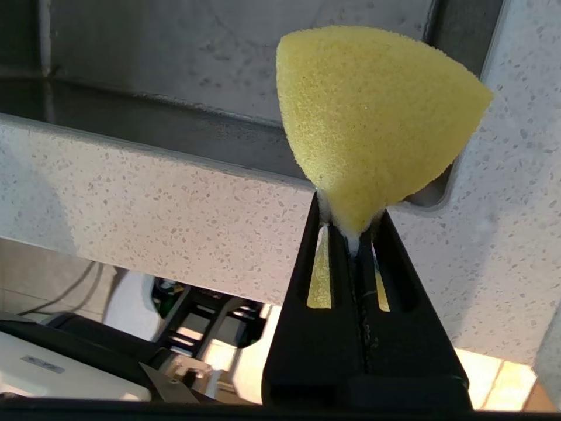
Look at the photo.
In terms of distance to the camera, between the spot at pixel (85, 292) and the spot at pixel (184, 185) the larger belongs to the spot at pixel (85, 292).
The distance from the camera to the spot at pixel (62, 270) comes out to 59.1 inches.
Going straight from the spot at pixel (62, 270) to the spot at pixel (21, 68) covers 47.5 inches.
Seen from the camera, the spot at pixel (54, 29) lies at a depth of 19.6 inches.
